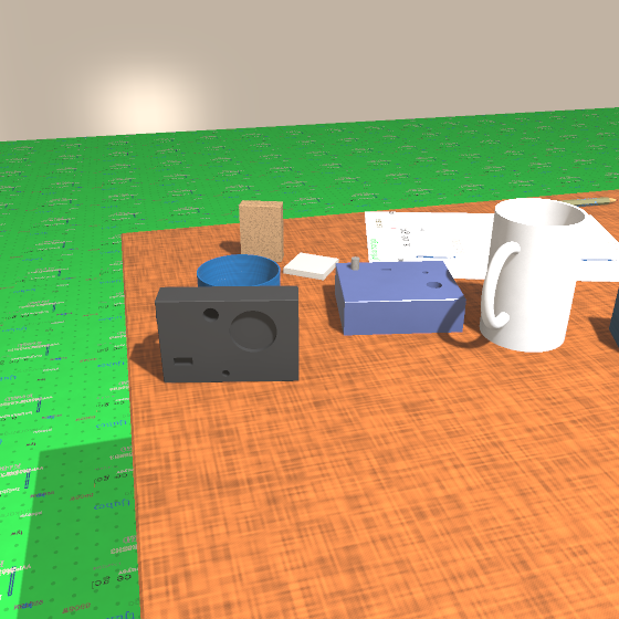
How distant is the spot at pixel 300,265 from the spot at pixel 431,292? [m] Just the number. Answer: 0.170
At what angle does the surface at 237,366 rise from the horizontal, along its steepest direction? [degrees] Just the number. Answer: 90
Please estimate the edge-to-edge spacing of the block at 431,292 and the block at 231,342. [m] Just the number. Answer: 0.063
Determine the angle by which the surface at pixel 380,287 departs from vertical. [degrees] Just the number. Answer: 90
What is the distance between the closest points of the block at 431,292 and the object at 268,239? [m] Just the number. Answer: 0.095
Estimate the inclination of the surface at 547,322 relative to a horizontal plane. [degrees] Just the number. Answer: 90
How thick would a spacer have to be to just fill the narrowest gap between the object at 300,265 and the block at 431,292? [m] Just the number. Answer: 0.033
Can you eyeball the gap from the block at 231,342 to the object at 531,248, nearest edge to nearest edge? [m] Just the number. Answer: 0.146
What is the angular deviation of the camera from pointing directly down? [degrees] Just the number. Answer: 63
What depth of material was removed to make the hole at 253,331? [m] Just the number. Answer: 0.004
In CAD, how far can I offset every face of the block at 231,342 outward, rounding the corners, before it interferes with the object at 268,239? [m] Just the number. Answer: 0.212
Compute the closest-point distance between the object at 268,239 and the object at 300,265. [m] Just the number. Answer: 0.014
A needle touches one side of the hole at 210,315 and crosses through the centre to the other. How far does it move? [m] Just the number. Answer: 0.012
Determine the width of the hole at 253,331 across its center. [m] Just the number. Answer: 0.036
